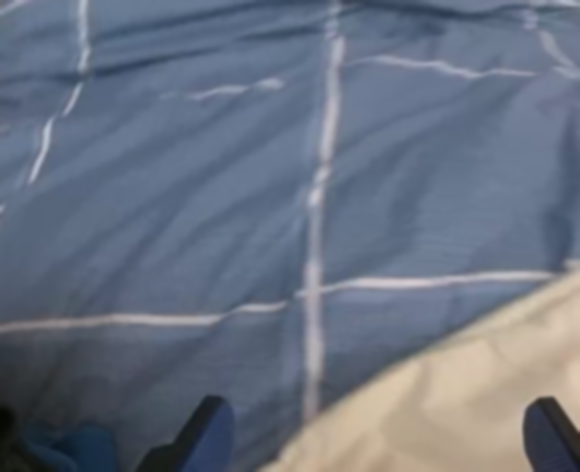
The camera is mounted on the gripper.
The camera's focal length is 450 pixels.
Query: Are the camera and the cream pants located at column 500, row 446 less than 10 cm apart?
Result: No.
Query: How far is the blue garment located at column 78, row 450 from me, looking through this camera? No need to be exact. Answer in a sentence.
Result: The depth is 22 cm.
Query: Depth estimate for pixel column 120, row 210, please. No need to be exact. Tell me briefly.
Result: 36 cm from the camera.
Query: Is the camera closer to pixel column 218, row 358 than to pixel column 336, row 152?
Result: Yes.
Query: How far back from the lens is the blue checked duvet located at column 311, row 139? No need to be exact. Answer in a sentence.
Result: I'd estimate 37 cm.
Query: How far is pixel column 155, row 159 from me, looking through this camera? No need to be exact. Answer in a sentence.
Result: The camera is 39 cm from pixel column 155, row 159.
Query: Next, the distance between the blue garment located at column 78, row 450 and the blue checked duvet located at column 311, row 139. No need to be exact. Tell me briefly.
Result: Best guess: 29 cm.
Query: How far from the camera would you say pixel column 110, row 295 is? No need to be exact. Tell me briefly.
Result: 31 cm, roughly.
